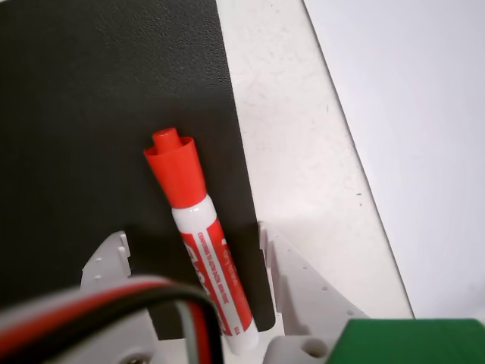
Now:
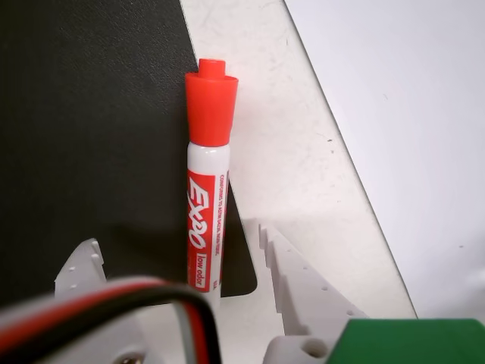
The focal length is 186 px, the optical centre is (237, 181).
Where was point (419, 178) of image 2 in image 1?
[434, 222]
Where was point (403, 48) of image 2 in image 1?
[430, 113]
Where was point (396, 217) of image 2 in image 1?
[410, 255]
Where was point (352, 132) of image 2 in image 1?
[376, 181]
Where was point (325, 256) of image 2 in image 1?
[341, 289]
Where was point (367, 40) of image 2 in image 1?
[398, 104]
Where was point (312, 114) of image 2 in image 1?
[340, 165]
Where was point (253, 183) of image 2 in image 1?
[278, 224]
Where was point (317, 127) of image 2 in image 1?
[344, 176]
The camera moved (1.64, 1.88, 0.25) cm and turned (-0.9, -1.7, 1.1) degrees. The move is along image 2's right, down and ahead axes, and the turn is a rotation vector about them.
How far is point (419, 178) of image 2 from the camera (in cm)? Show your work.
Same point in image 1: (434, 222)
Lens distortion: small
Corrected for the turn = (434, 222) rotated by (0.9, 1.7, -1.1) degrees = (446, 216)
Shift in y = 216 − 178 = 38 px
Pixels from centre = 216 − 181 = 35 px
Depth = (focal length × move down − pixels from centre × move ahead) ÷ shift = (186 × 1.88 − 35 × 0.25) ÷ 38 = (349.68 − 8.75) ÷ 38 = 340.93 ÷ 38 = 9.0 cm
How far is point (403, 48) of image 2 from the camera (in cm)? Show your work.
Same point in image 1: (430, 113)
Lens distortion: small
Corrected for the turn = (430, 113) rotated by (0.9, 1.7, -1.1) degrees = (442, 104)
Shift in y = 104 − 48 = 56 px
Pixels from centre = 104 − 181 = -77 px
Depth = (focal length × move down − pixels from centre × move ahead) ÷ shift = (186 × 1.88 − (-77) × 0.25) ÷ 56 = (349.68 − (-19.25)) ÷ 56 = 368.93 ÷ 56 = 6.6 cm
